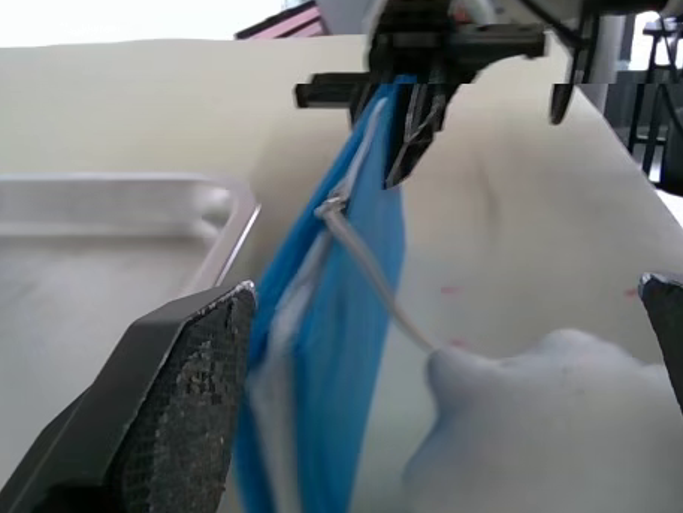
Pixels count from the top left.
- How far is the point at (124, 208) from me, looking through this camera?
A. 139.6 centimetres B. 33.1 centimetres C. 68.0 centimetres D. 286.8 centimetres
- B.
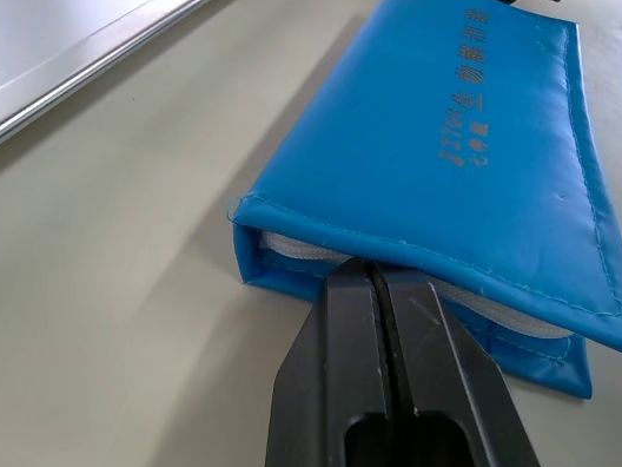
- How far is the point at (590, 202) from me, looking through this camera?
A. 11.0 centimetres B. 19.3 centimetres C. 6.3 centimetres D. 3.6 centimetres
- A.
